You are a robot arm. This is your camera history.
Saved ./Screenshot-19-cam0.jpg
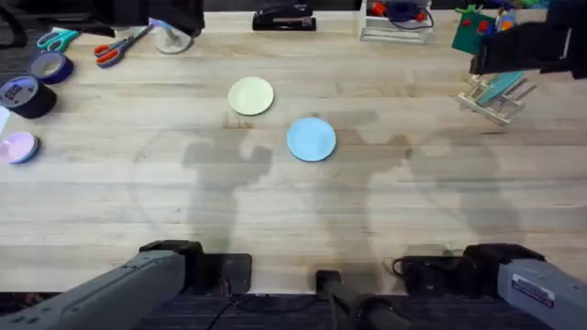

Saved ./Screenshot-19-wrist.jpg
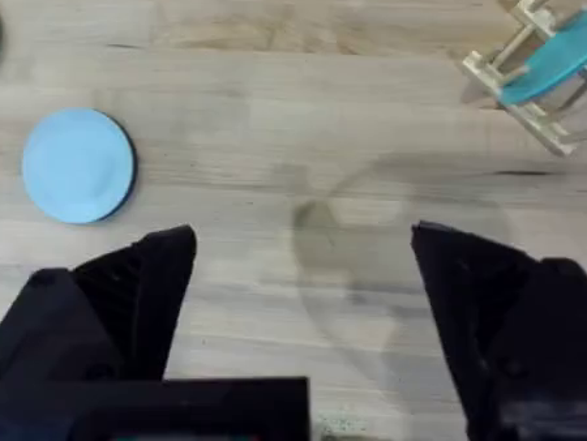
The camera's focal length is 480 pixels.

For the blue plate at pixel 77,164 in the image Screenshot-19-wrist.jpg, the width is 119 millimeters.
